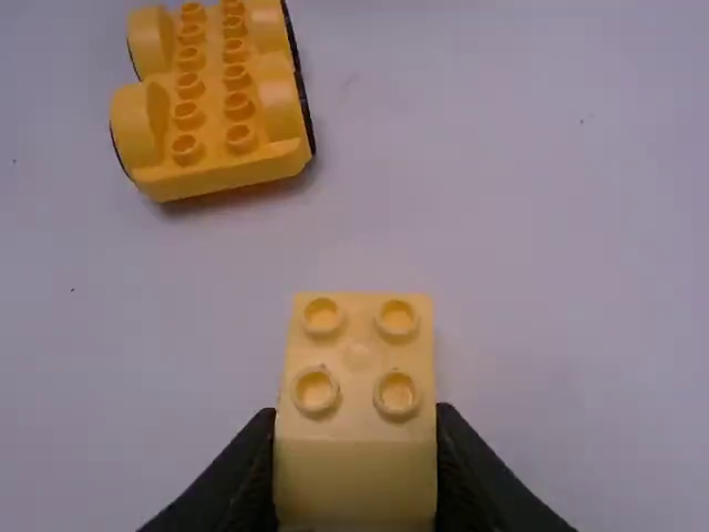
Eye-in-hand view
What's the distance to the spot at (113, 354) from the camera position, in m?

0.121 m from the camera.

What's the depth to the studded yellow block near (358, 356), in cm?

The camera is 9.4 cm from the studded yellow block near (358, 356).

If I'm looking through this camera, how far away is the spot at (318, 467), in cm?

Maybe 8.4 cm.

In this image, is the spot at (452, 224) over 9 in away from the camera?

No

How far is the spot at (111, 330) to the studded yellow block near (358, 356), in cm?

Around 7.8 cm, point to point.

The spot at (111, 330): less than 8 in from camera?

Yes

